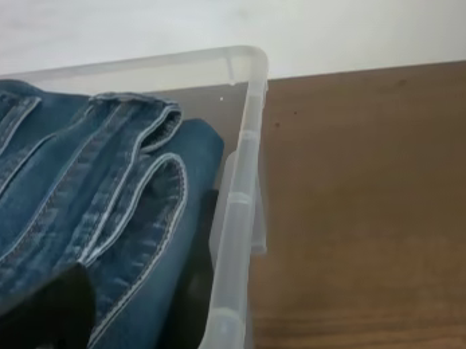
How much left-right adjustment before the fingers are lined up with the blue garment @ <32, 180>? Reply in plain English.
That's 15.1 centimetres to the left.
Robot self-check: advance 9.6 centimetres in gripper direction; still short of the blue garment @ <32, 180>? Reply YES or NO.
YES
